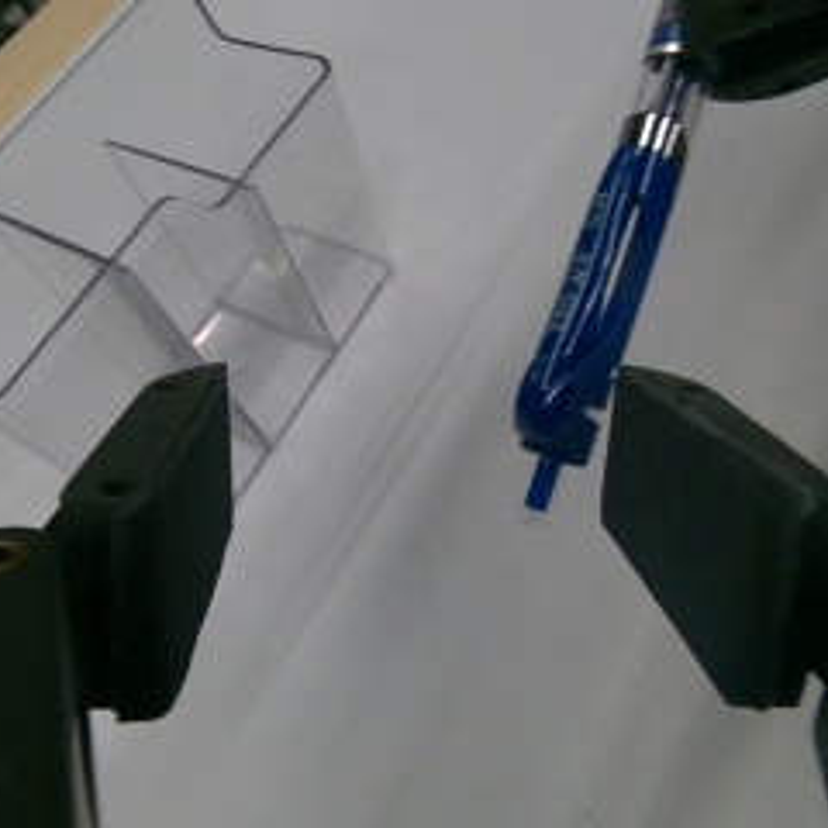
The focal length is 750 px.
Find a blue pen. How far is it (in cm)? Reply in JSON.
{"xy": [612, 257], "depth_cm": 11.5}
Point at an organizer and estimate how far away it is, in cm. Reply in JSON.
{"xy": [150, 243], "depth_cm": 17.2}
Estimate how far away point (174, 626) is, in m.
0.08
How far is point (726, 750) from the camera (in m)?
0.18
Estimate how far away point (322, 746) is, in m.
0.21
